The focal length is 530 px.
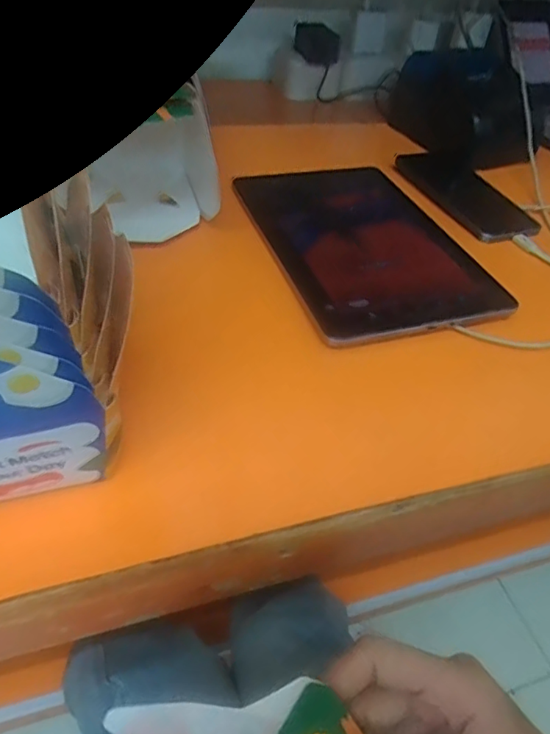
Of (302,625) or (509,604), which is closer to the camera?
(302,625)

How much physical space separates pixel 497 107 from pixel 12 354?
0.588m

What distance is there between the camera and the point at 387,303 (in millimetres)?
398

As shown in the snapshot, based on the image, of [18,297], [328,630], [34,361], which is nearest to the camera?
[18,297]

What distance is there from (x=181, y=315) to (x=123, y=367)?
61 mm

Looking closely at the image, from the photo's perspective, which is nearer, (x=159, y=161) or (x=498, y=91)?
(x=159, y=161)

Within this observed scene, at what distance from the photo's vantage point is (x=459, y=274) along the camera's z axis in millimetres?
433

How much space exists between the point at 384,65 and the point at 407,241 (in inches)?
15.23

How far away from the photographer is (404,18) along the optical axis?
0.701 meters

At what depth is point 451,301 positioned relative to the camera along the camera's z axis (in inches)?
16.23

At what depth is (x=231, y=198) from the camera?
49.9 centimetres

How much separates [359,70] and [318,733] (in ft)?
2.466

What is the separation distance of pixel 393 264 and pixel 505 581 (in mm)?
893

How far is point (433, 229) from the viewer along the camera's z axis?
1.559ft

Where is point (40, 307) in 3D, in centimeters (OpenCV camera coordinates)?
(-8.2, -2.1, 18.4)

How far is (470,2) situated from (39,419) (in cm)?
76.5

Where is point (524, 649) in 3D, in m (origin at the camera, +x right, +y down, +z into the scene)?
(0.477, 0.540, 1.011)

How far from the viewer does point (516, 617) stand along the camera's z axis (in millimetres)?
1031

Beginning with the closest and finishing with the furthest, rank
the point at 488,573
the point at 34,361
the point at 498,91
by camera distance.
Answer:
the point at 34,361 → the point at 498,91 → the point at 488,573

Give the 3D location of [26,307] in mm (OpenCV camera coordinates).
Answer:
(-85, -21, 181)

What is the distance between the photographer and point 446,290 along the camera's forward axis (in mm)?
418

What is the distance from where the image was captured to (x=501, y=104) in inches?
22.95

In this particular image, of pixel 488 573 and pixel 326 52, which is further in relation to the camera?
pixel 488 573
